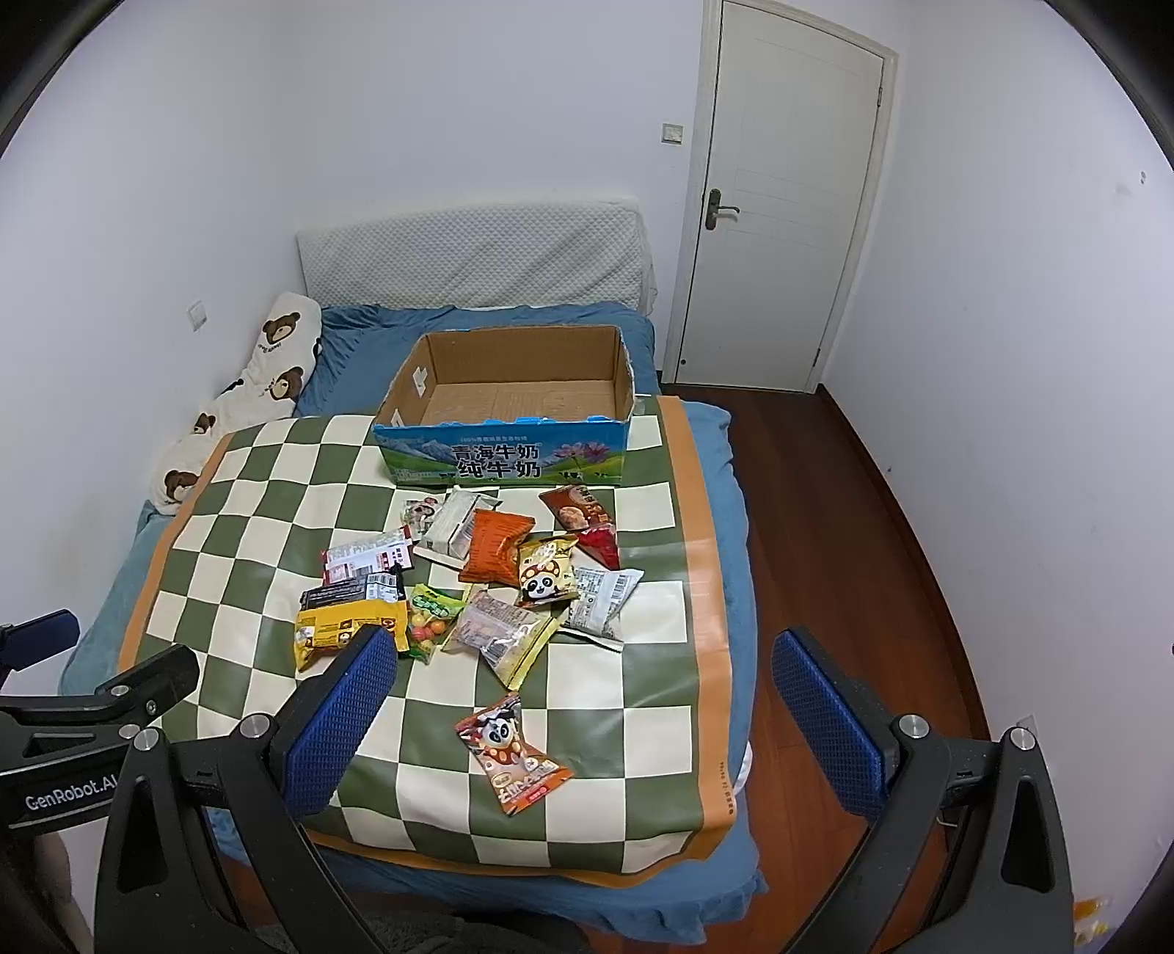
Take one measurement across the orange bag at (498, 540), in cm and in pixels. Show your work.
Physical span: about 8.2 cm
Opposite edges: (488, 582), (506, 513)
Apparent span = sqrt((506 - 488)^2 + (582 - 513)^2) = 71 px
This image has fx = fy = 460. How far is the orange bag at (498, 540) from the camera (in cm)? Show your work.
Depth = focal length * physical span / apparent span = 460 * 8.2 / 71 = 53.1 cm
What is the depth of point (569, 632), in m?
0.455
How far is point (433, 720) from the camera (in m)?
0.405
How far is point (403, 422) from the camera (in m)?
0.629
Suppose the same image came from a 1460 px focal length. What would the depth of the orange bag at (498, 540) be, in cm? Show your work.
Depth = focal length * physical span / apparent span = 1460 * 8.2 / 71 = 168.6 cm
